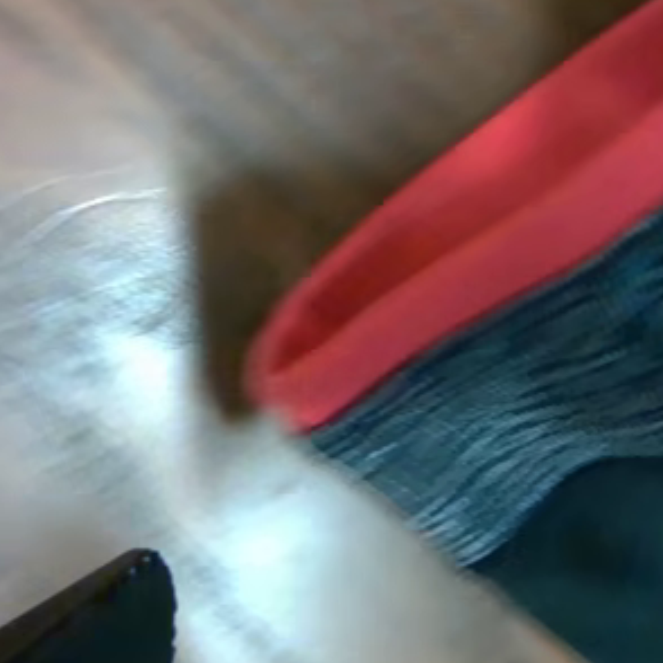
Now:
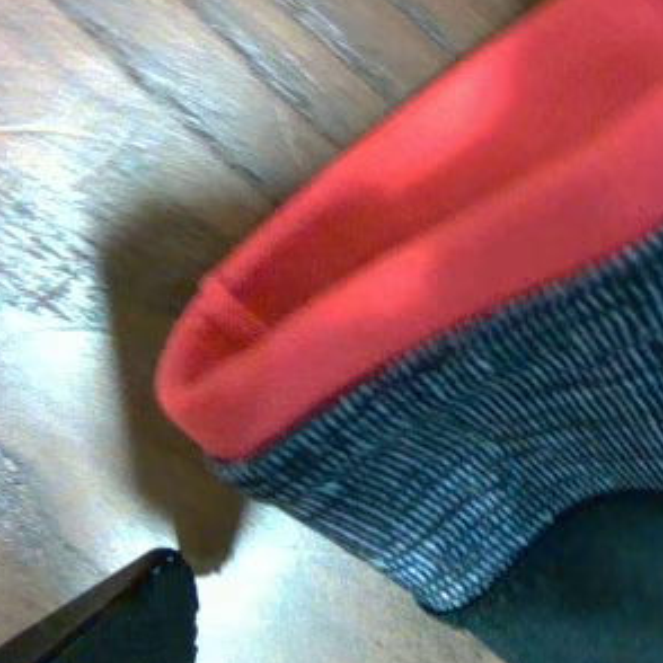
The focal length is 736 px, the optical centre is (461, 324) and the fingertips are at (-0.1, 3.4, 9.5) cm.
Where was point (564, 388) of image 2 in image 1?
[550, 369]
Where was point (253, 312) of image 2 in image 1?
[324, 319]
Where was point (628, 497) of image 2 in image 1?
[611, 461]
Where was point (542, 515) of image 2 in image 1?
[543, 478]
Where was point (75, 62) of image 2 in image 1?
[183, 144]
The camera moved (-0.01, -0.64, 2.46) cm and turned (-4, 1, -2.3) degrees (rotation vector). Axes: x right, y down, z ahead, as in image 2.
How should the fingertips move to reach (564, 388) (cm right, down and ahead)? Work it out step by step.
In image 1: (550, 369)
Lens distortion: small
Without the rotation = (550, 369) rotated by (4, -1, 2.3) degrees = (536, 321)
Shift in y = 321 - 388 = -67 px
Pixels from centre = 321 - 324 = -3 px
Depth = (focal length * move down - pixels from centre * move ahead) / shift = (736 * (-0.64) - (-3) * 2.46) / (-67) = (-471.04 - (-7.38)) / (-67) = -463.66 / (-67) = 6.9 cm
Right of the camera = (x - centre x) * depth / focal length = (564 - 461) * 6.9 / 736 = 1.0 cm
Down from the camera = (y - centre y) * depth / focal length = (388 - 324) * 6.9 / 736 = 0.6 cm
Offset = (right, down, depth) - fingertips = (1.0, 0.6, 6.9) - (-0.1, 3.4, 9.5) = (1.1, -2.8, -2.6) cm
Between the fingers? no
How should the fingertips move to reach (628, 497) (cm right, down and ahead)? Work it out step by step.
In image 1: (611, 461)
Lens distortion: small
Without the rotation = (611, 461) rotated by (4, -1, 2.3) degrees = (592, 414)
Shift in y = 414 - 497 = -83 px
Pixels from centre = 414 - 324 = 90 px
Depth = (focal length * move down - pixels from centre * move ahead) / shift = (736 * (-0.64) - 90 * 2.46) / (-83) = (-471.04 - 221.4) / (-83) = -692.44 / (-83) = 8.3 cm
Right of the camera = (x - centre x) * depth / focal length = (628 - 461) * 8.3 / 736 = 1.9 cm
Down from the camera = (y - centre y) * depth / focal length = (497 - 324) * 8.3 / 736 = 2.0 cm
Offset = (right, down, depth) - fingertips = (1.9, 2.0, 8.3) - (-0.1, 3.4, 9.5) = (2.0, -1.4, -1.2) cm
Between the fingers? maybe
